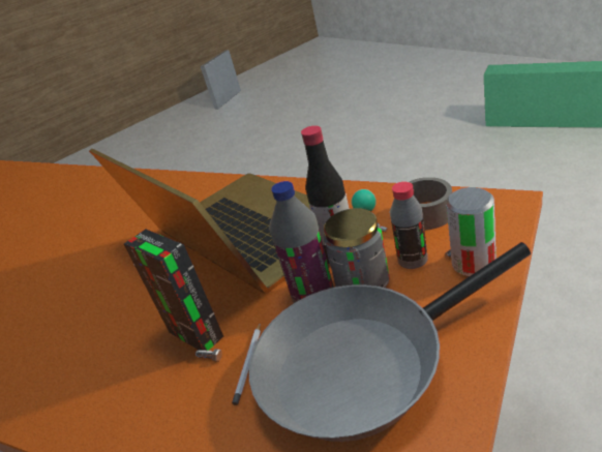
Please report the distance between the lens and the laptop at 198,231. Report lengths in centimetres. 85.2
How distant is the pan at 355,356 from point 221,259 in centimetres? 29.1
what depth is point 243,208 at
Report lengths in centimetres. 108.5
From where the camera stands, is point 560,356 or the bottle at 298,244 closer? bottle at 298,244
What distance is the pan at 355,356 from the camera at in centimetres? 72.3
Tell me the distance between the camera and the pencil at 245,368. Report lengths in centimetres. 74.6
